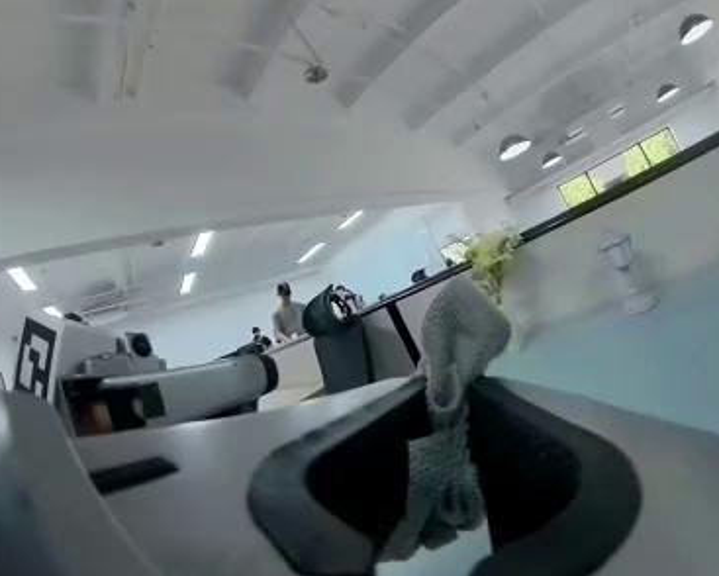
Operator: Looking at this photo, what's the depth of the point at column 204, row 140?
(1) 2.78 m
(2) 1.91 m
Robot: 1
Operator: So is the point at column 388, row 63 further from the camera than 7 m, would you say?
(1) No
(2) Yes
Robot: 1
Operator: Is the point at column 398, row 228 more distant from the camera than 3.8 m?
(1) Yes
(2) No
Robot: 1
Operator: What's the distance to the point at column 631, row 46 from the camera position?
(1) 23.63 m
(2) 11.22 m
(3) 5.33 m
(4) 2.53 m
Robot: 4
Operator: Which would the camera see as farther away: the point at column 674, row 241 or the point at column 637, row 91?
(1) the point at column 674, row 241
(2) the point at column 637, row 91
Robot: 2
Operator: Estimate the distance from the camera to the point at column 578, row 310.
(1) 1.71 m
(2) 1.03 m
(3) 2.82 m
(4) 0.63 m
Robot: 4
